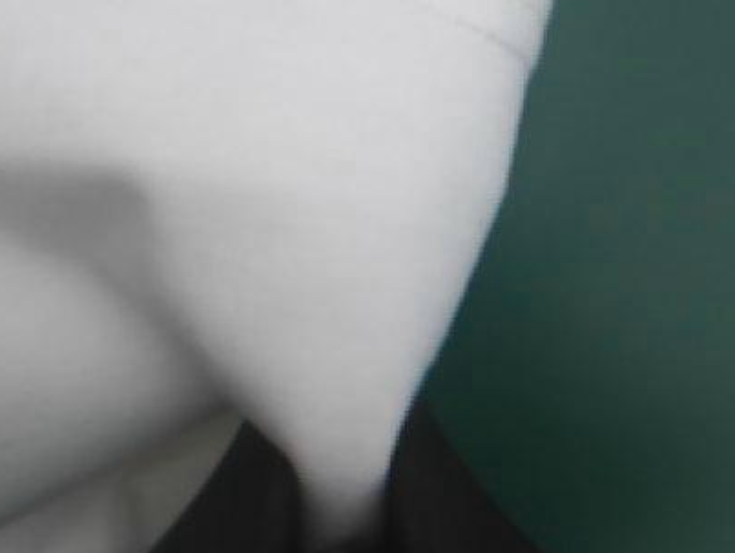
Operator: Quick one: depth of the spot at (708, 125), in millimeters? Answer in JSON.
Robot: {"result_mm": 160}
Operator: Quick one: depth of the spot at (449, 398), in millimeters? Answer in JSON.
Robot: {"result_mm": 163}
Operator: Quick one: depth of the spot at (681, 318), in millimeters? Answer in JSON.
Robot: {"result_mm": 159}
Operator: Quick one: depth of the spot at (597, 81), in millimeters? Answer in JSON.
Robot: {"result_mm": 161}
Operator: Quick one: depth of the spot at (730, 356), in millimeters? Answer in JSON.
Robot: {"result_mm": 158}
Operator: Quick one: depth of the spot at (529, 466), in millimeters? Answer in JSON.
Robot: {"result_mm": 160}
